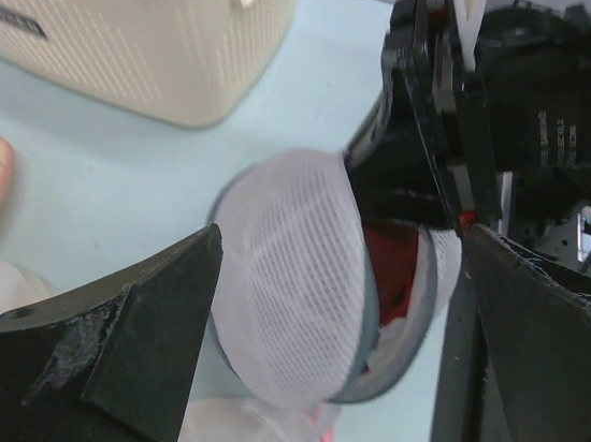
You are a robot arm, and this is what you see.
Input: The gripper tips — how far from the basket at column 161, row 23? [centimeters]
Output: approximately 24.4 cm
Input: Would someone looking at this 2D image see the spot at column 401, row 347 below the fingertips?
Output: yes
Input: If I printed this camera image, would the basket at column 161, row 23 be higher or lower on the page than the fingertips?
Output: higher
